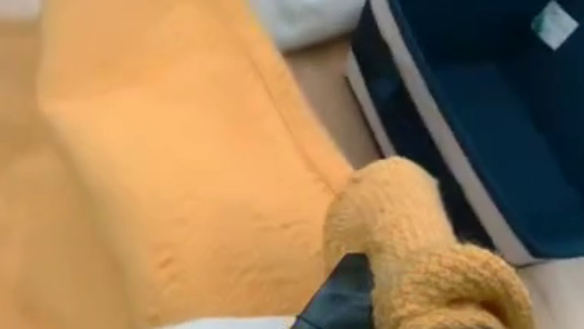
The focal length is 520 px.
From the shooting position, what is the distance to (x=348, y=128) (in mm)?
497

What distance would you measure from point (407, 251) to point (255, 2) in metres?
0.461

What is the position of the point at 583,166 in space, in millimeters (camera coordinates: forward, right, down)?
(556, 323, 2)

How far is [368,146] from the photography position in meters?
0.495

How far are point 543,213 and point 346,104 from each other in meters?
0.237

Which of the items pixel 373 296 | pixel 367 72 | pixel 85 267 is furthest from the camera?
pixel 367 72

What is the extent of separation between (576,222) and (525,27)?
23.1 cm

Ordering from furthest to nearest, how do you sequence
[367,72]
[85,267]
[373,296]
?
1. [367,72]
2. [85,267]
3. [373,296]

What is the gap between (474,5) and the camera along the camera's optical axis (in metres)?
0.527

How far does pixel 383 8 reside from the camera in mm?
429

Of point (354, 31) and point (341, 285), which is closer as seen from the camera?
point (341, 285)

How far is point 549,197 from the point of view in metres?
0.541

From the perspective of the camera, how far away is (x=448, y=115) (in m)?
0.370

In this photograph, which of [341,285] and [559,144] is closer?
[341,285]

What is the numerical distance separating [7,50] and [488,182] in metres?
0.372

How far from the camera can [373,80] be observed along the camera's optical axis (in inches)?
18.54

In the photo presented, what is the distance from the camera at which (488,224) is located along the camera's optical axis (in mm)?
365

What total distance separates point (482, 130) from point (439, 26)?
122 mm

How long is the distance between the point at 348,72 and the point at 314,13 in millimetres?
66

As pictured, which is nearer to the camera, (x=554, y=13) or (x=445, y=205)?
(x=445, y=205)

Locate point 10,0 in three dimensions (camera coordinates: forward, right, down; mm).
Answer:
(438, -226, -132)

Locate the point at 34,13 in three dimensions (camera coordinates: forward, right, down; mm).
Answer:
(439, -208, -122)

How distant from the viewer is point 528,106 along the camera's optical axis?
0.604 m
